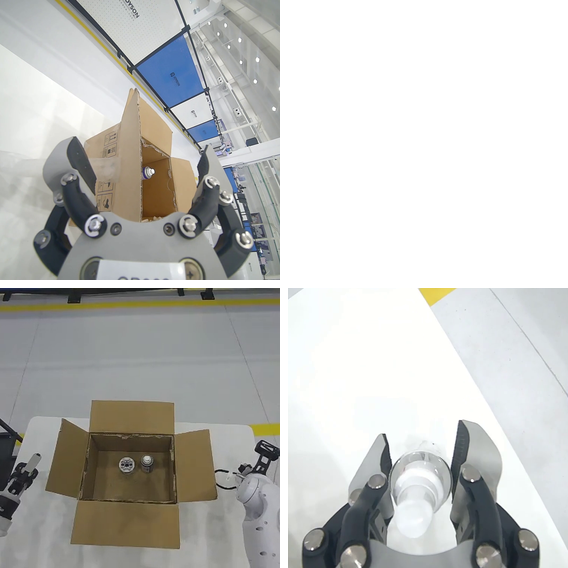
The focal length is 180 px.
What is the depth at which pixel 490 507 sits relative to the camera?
72 millimetres

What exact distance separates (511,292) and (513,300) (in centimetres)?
3.8

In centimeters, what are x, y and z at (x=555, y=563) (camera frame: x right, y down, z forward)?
(14.5, 15.6, 19.9)

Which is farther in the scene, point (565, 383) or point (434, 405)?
point (565, 383)

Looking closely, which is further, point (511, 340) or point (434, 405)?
point (511, 340)

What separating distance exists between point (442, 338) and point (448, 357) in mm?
22

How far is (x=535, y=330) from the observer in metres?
0.725

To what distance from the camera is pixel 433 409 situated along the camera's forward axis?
197 mm

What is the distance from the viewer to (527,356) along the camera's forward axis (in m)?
0.727

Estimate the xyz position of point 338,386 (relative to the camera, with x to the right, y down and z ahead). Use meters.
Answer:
(-0.100, -0.044, 0.199)

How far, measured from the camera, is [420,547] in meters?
0.201

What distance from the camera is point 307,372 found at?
0.657 feet

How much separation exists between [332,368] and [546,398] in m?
0.793

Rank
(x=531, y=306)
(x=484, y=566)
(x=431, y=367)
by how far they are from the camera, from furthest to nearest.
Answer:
1. (x=531, y=306)
2. (x=431, y=367)
3. (x=484, y=566)

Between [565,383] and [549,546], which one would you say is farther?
[565,383]

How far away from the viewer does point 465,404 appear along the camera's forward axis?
196mm

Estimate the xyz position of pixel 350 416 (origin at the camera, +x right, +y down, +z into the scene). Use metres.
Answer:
(-0.087, -0.010, 0.200)

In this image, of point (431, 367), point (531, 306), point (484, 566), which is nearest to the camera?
point (484, 566)

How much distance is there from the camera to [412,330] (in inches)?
7.73

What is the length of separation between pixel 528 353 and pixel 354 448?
789 mm

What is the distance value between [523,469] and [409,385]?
0.156m

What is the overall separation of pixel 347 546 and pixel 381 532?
0.021m

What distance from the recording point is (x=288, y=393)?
0.660 feet
